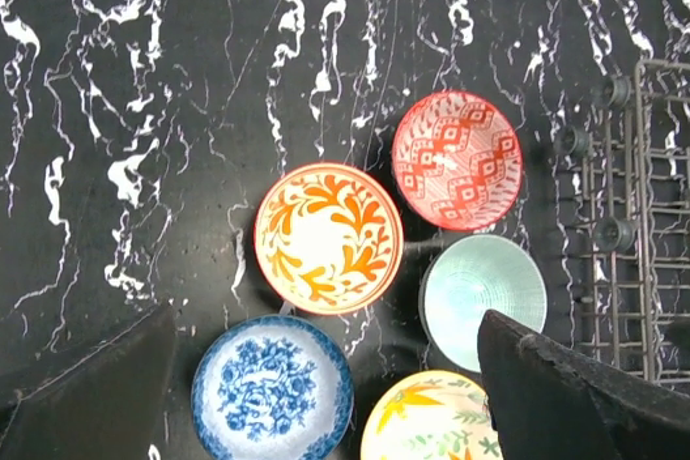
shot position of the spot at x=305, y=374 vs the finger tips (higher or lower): Lower.
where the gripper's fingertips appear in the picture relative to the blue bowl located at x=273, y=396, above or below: Above.
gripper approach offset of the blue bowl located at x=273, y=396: 9.1 centimetres.
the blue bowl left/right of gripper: Left.
